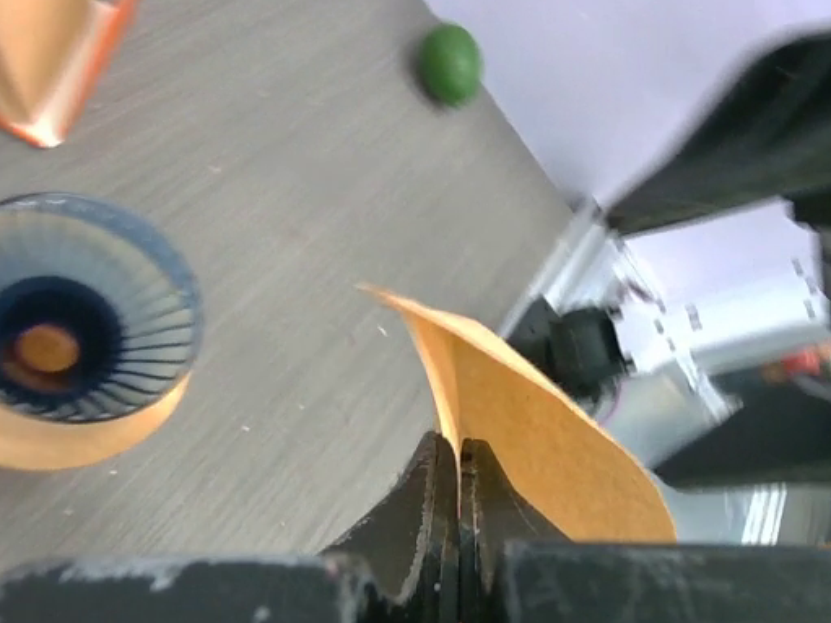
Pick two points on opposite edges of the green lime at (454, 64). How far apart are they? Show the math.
True size ≈ 6.8 cm
Edge pixels: (418, 64), (482, 64)
Apparent size = 482 - 418 = 64 px
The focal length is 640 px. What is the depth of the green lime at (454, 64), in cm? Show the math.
Distance = focal length * true size / apparent size = 640 * 6.8 / 64 = 68.0 cm
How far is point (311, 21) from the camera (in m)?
0.616
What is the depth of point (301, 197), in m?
0.563
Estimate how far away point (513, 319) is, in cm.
70.9
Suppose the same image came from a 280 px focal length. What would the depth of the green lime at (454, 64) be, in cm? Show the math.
Distance = focal length * true size / apparent size = 280 * 6.8 / 64 = 29.8 cm
